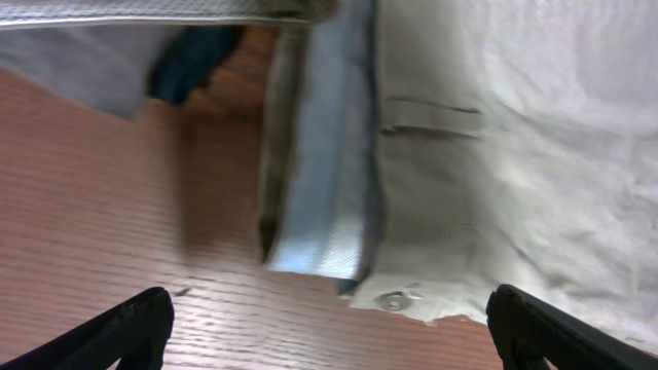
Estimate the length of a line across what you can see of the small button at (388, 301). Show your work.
Actual size ≈ 1.6 cm
Opposite edges: (375, 301), (411, 301)
Apparent size = 411 - 375 = 36 px
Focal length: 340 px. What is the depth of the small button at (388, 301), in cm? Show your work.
Distance from the camera = focal length · actual size / apparent size = 340 · 1.6 / 36 = 15.1 cm
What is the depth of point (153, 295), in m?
0.086
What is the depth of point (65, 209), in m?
0.147
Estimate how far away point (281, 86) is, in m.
0.158
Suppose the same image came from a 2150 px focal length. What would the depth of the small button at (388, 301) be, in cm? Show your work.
Distance from the camera = focal length · actual size / apparent size = 2150 · 1.6 / 36 = 95.6 cm
